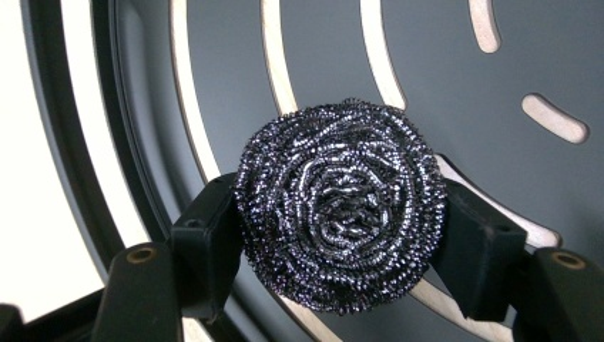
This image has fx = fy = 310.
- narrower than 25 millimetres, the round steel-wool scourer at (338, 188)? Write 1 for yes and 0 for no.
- 0
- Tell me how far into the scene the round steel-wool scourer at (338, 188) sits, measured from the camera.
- 0.07 metres
